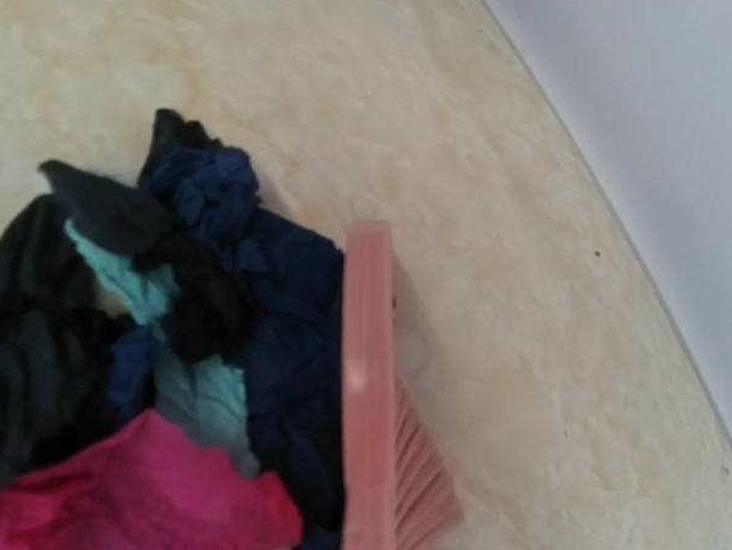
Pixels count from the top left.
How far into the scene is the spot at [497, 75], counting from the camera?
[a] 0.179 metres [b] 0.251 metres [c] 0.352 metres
c
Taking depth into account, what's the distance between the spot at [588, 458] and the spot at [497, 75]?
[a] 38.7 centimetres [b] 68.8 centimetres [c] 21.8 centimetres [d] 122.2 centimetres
c
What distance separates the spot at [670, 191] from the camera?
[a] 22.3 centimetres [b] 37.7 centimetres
b
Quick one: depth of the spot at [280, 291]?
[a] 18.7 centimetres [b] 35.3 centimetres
a
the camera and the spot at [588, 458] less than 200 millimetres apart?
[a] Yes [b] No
b
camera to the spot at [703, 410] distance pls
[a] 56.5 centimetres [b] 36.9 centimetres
b
